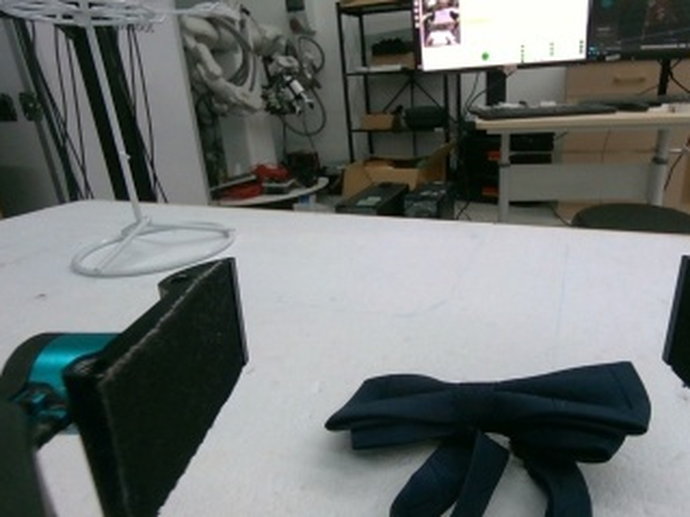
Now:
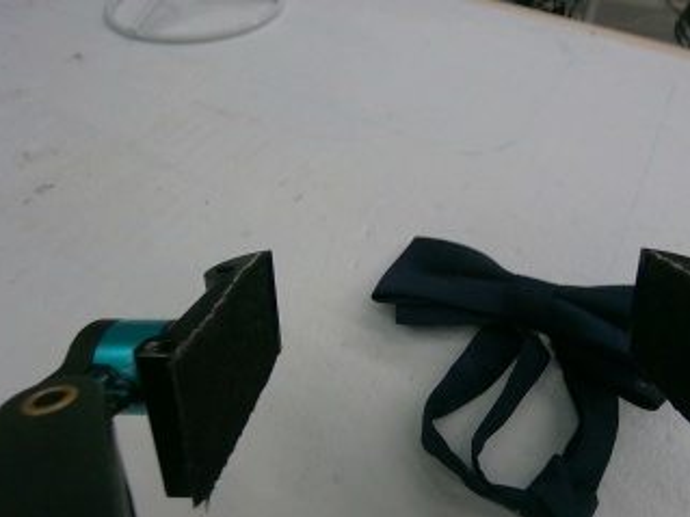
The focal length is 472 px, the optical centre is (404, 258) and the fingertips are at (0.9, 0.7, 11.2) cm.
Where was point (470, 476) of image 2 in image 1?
out of view
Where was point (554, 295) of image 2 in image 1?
[496, 389]
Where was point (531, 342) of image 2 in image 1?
[483, 439]
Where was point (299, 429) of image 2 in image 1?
out of view
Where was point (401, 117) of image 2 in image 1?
[342, 299]
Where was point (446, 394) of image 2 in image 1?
[410, 503]
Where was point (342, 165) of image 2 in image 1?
[292, 340]
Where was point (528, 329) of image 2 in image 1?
[483, 431]
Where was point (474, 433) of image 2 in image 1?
out of view
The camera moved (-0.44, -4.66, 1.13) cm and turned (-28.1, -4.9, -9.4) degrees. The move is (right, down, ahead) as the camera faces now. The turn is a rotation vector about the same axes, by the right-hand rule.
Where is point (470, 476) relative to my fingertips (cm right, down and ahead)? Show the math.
In image 1: out of view, so can't triangulate
Estimated depth ≈ 14.6 cm
Right of the camera = (x - centre x) × depth / focal length = (470 - 404) × 14.6 / 472 = 2.0 cm
Down from the camera = (y - centre y) × depth / focal length = (476 - 258) × 14.6 / 472 = 6.7 cm
Offset = (right, down, depth) - fingertips = (2.0, 6.7, 14.6) - (0.9, 0.7, 11.2) = (1.1, 6.0, 3.4) cm
Is that point where the fingertips would close? no
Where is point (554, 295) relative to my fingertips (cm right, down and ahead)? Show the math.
In image 1: (496, 389)
Lens distortion: small
With the camera's turn undone = (496, 389) rotated by (28.1, 4.9, 9.4) degrees = (533, 171)
Shift in y = 171 - 295 = -124 px
Pixels from centre = 171 - 258 = -87 px
Depth = (focal length × move down - pixels from centre × move ahead) / shift = (472 × (-4.66) - (-87) × 1.13) / (-124) = (-2199.52 - (-98.31)) / (-124) = -2101.21 / (-124) = 16.9 cm
Right of the camera = (x - centre x) × depth / focal length = (554 - 404) × 16.9 / 472 = 5.4 cm
Down from the camera = (y - centre y) × depth / focal length = (295 - 258) × 16.9 / 472 = 1.3 cm
Offset = (right, down, depth) - fingertips = (5.4, 1.3, 16.9) - (0.9, 0.7, 11.2) = (4.5, 0.6, 5.7) cm
Is that point where the fingertips would close? no
